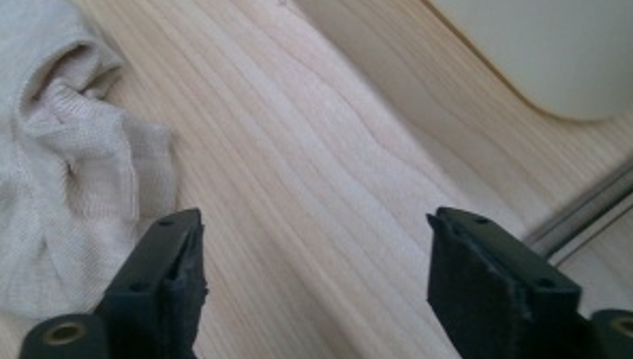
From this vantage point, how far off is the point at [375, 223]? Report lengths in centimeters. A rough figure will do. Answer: 15 centimeters
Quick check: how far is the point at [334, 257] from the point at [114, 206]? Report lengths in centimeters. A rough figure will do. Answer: 7 centimeters
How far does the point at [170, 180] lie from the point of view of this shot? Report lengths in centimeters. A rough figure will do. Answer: 15 centimeters
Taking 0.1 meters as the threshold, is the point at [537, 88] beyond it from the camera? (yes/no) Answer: yes
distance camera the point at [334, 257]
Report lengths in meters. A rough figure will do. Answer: 0.15 meters
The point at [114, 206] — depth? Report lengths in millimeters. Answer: 150 millimeters
